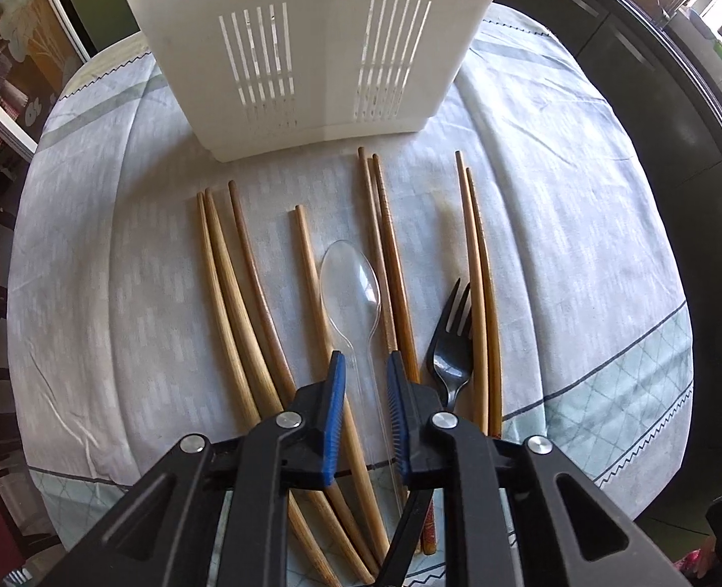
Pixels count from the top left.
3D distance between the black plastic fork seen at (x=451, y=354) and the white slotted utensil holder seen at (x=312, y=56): 149 mm
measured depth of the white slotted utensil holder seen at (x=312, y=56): 97 mm
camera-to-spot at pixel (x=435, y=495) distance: 136 mm
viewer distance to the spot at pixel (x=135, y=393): 129 mm
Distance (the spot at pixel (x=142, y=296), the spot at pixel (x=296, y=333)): 90 mm
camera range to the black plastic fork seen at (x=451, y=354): 147 mm
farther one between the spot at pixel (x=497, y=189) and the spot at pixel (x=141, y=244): the spot at pixel (x=497, y=189)
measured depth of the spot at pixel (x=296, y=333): 144 mm
